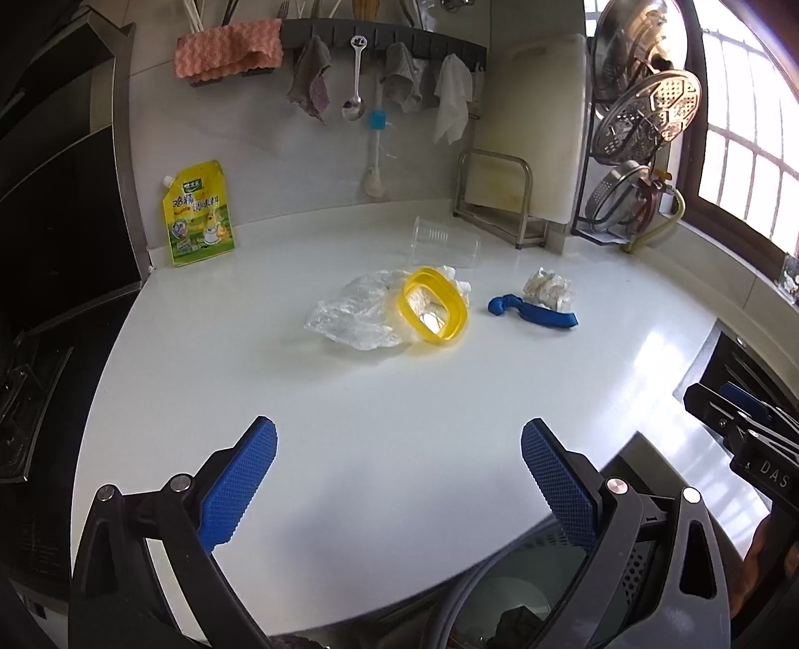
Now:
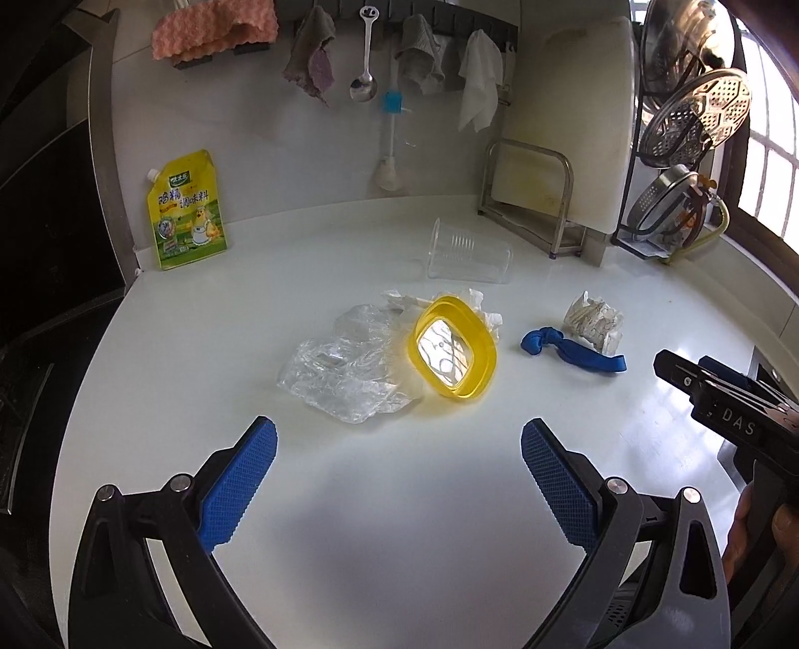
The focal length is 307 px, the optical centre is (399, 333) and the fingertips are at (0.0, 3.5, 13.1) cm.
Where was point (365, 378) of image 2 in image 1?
[369, 322]
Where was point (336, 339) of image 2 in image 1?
[344, 299]
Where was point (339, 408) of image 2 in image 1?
[351, 339]
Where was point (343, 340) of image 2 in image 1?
[350, 300]
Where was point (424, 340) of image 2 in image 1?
[411, 299]
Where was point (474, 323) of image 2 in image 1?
[448, 288]
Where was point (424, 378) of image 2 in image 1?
[412, 326]
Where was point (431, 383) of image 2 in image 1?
[417, 330]
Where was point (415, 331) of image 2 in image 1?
[403, 293]
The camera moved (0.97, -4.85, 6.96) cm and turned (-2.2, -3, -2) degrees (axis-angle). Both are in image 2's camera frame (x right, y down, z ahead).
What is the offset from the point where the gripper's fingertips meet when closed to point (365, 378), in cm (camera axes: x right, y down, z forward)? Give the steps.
Same point in image 1: (369, 322)
Lens distortion: small
With the camera's turn undone = (369, 322) rotated by (2.2, 3, 2) degrees = (386, 309)
Disparity in y = 309 - 378 = -69 px
Pixels from centre = 309 - 333 = -24 px
Depth = (focal length × move down - pixels from centre × move ahead) / disparity = (307 × (-4.85) - (-24) × 6.96) / (-69) = (-1488.95 - (-167.04)) / (-69) = -1321.91 / (-69) = 19.2 cm
Right of the camera = (x - centre x) × depth / focal length = (365 - 399) × 19.2 / 307 = -2.1 cm
Down from the camera = (y - centre y) × depth / focal length = (378 - 333) × 19.2 / 307 = 2.8 cm
From the fingertips = (right, down, depth) - fingertips = (-2.1, 2.8, 19.2) - (0.0, 3.5, 13.1) = (-2.1, -0.7, 6.1) cm
Would closing now pinch that exact spot? no
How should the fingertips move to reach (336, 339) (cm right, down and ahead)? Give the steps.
Same point in image 1: (344, 299)
Lens distortion: small
With the camera's turn undone = (344, 299) rotated by (2.2, 3, 2) degrees = (362, 286)
Disparity in y = 286 - 339 = -53 px
Pixels from centre = 286 - 333 = -47 px
Depth = (focal length × move down - pixels from centre × move ahead) / disparity = (307 × (-4.85) - (-47) × 6.96) / (-53) = (-1488.95 - (-327.12)) / (-53) = -1161.83 / (-53) = 21.9 cm
Right of the camera = (x - centre x) × depth / focal length = (336 - 399) × 21.9 / 307 = -4.5 cm
Down from the camera = (y - centre y) × depth / focal length = (339 - 333) × 21.9 / 307 = 0.4 cm
From the fingertips = (right, down, depth) - fingertips = (-4.5, 0.4, 21.9) - (0.0, 3.5, 13.1) = (-4.5, -3.1, 8.8) cm
Would closing now pinch that exact spot? no
